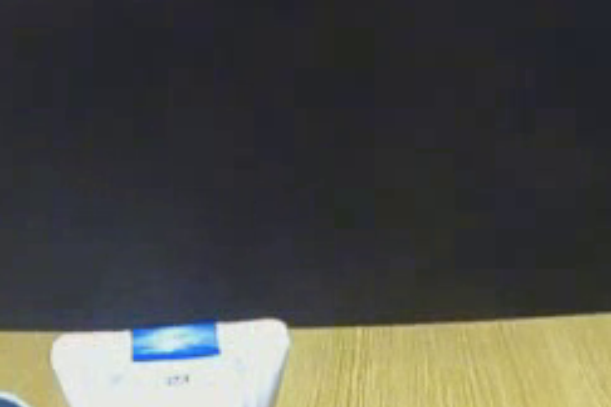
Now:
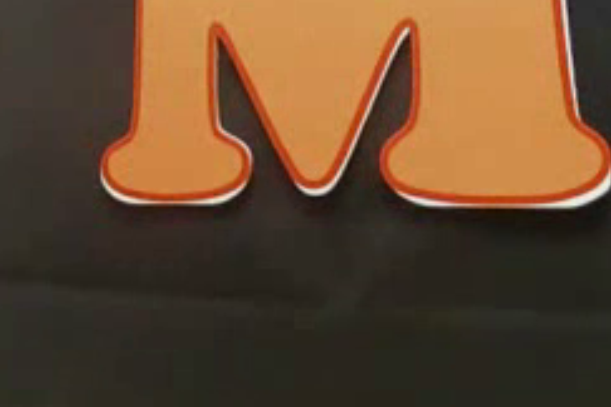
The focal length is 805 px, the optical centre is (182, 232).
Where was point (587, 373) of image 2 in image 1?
out of view
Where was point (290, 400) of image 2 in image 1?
[238, 62]
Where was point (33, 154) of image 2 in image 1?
out of view
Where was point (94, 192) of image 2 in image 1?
out of view
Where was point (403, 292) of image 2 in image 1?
out of view
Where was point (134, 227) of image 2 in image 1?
out of view
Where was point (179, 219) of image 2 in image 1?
out of view
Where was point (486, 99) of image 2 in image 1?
out of view
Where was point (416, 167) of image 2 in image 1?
out of view
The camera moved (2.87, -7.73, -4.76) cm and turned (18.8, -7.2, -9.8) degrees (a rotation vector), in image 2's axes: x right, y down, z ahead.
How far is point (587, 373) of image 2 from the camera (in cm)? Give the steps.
Match in image 1: out of view, so can't triangulate
Estimated depth ≈ 45.4 cm
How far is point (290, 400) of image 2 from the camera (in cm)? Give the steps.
Match in image 1: (238, 62)
Lens distortion: too large to triangulate
Estimated depth ≈ 54.5 cm
